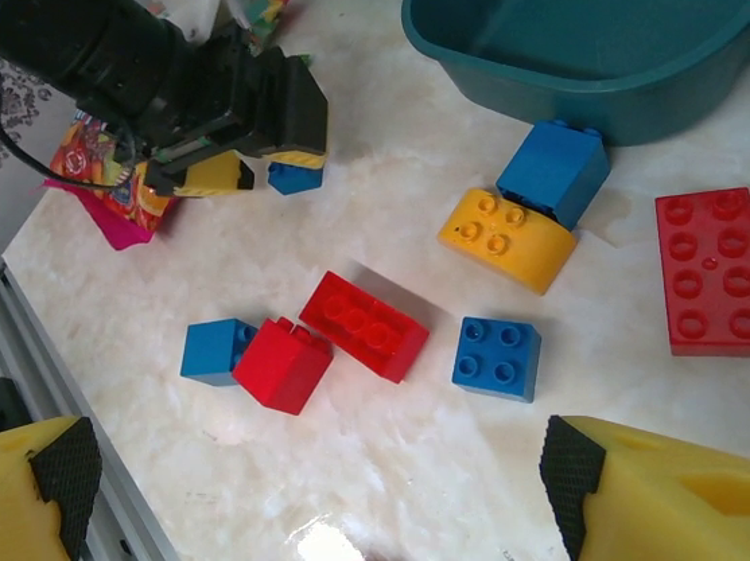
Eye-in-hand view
Operator: Sliding the red lego at (362,324) toward the orange-yellow brick at (509,237)? Push it left or right, as the camera sees it?
Robot: Right
Operator: If the picture were flipped upside down, would the orange-yellow brick at (509,237) be above the red lego at (362,324)?
Robot: No
Operator: If the picture were rotated 270 degrees clockwise, would the blue brick at (497,351) appear above or below the red lego at (362,324)?
Robot: Above
Operator: Suppose you stand behind the camera facing the same way. Which shoulder, right or left, is the blue brick at (497,351) closer to?
Robot: Right
